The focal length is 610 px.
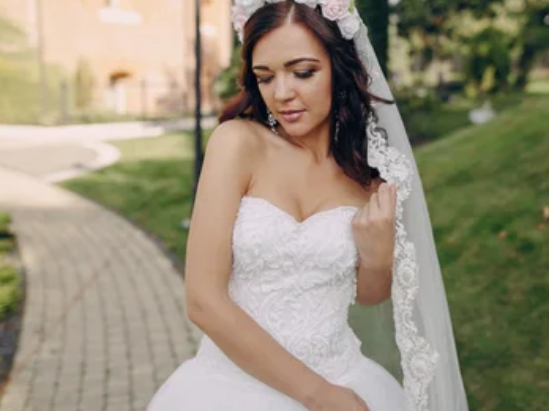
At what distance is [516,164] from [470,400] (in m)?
3.85

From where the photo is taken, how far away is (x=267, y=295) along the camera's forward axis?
209cm

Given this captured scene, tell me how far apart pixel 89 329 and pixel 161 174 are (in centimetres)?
767

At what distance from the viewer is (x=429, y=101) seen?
56.7 feet

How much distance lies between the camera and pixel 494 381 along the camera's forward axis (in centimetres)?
429

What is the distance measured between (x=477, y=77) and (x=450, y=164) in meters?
14.2

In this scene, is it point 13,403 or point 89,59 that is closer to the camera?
point 13,403

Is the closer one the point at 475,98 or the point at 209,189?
the point at 209,189

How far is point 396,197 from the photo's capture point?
2.16m

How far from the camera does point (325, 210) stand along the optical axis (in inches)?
84.7

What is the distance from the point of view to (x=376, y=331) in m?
2.81

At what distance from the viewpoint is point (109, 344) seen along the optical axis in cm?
606

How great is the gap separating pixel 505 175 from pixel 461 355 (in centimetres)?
310

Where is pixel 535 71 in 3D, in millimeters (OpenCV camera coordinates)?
(15043, -7730, 33861)

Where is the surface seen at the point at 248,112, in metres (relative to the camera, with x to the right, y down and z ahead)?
(-0.09, -0.35, 2.31)

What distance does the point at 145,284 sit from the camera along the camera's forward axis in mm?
7715

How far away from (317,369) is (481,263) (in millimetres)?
3956

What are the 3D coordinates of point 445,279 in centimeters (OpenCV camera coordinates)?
(161, 70, 565)

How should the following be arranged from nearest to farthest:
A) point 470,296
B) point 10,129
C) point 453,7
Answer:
point 470,296 → point 10,129 → point 453,7

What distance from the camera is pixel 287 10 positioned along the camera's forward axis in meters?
2.04

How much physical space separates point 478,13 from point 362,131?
105 ft

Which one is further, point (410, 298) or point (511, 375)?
point (511, 375)

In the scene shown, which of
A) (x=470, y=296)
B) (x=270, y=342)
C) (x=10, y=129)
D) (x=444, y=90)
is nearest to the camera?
(x=270, y=342)
